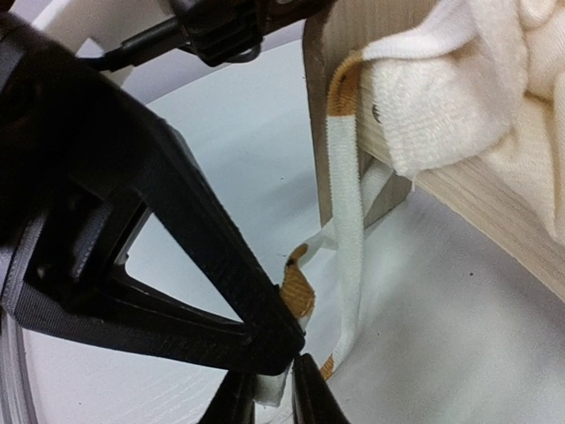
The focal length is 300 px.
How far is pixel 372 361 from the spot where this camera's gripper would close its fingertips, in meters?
0.072

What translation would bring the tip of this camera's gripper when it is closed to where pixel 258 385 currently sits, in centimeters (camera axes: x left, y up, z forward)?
(0.5, 0.0, -1.3)

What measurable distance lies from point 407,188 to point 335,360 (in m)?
0.124

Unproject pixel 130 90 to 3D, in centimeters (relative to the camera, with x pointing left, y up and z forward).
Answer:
(22.2, 18.6, 40.0)

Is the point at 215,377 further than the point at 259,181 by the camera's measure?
No

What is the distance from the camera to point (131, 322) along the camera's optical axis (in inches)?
2.68

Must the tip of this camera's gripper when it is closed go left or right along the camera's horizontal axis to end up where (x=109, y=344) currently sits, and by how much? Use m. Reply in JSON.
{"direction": "left", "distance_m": 0.042}

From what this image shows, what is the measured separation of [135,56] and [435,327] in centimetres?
18.0

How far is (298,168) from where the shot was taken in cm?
24.8

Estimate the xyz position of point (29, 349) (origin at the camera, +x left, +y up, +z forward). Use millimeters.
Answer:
(193, -107, 166)

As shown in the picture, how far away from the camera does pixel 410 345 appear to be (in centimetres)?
13.9

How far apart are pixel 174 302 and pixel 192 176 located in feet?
0.139

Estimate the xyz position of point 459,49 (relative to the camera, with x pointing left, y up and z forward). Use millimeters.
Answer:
(-55, 49, 71)

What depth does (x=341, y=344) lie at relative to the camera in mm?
142

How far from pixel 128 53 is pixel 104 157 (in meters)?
0.038

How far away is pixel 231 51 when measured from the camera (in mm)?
83

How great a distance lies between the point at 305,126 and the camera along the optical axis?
290 mm

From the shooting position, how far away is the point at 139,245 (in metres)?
0.221

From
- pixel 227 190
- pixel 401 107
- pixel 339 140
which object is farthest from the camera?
pixel 227 190

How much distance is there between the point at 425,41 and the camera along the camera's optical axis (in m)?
0.075

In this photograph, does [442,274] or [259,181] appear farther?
[259,181]

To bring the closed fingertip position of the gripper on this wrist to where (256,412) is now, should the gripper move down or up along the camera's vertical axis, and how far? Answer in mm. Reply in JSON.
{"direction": "down", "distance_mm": 48}

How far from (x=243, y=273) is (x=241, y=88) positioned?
35.9 cm

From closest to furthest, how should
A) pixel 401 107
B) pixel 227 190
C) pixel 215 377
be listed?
1. pixel 401 107
2. pixel 215 377
3. pixel 227 190

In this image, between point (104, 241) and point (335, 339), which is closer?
point (104, 241)

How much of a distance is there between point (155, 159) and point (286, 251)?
0.144 meters

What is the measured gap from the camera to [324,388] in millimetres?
71
